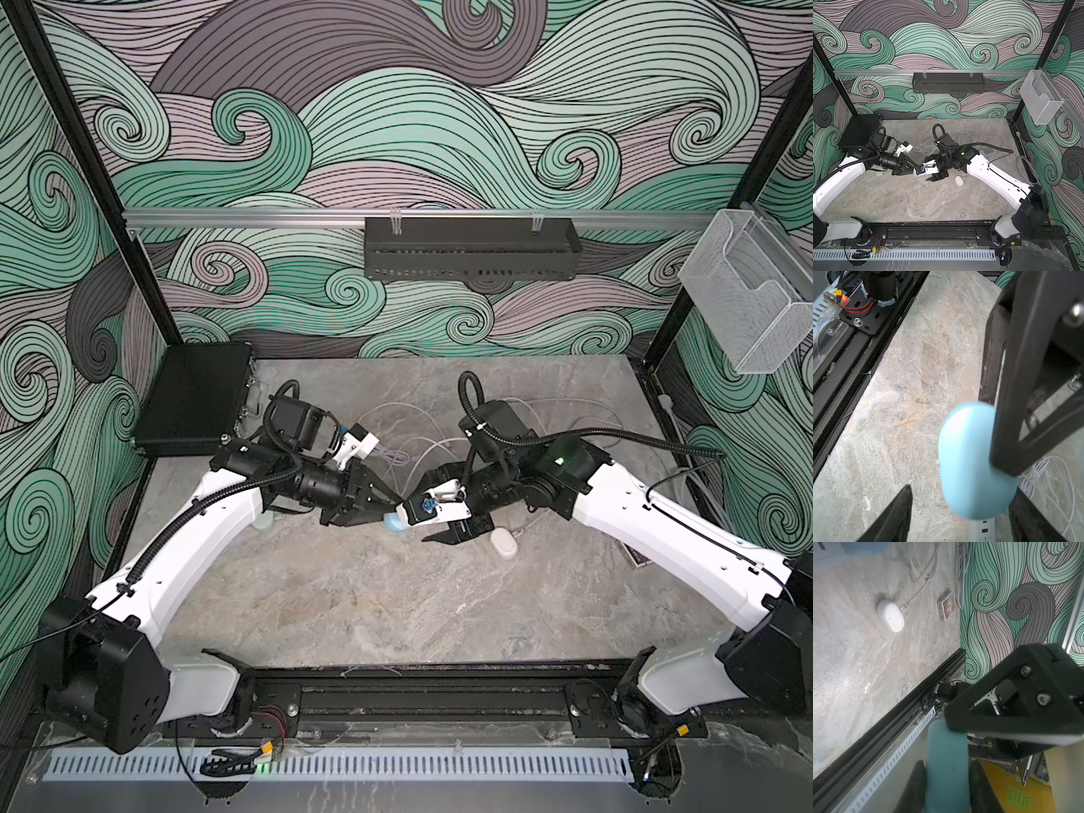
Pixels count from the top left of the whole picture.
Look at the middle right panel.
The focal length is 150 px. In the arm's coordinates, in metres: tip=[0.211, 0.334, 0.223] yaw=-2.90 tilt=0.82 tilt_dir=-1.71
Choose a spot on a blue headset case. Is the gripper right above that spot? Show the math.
Blue headset case: at (969, 459)
Going straight down, the gripper lands at: (957, 491)
Offset right in the image ≈ -0.007 m, after correcting for the viewing angle (in raw pixels, the point is right of the landing spot)
Offset up in the image ≈ 0.019 m
Image right, in the arm's axes = (cos(yaw), sin(yaw)) = (cos(-2.90), sin(-2.90)) = (-0.971, -0.239)
Image up, in the arm's axes = (-sin(yaw), cos(yaw)) = (0.239, -0.971)
Move = offset right × image right + offset up × image up = -0.007 × (-0.971, -0.239) + 0.019 × (0.239, -0.971) = (0.011, -0.017) m
Target = tip + move = (0.211, 0.334) + (0.011, -0.017) = (0.222, 0.317) m
Distance to move = √(0.011² + (-0.017)²) = 0.02025 m
Lined up (within 0.02 m)? 0.02025 ≥ 0.02, so no
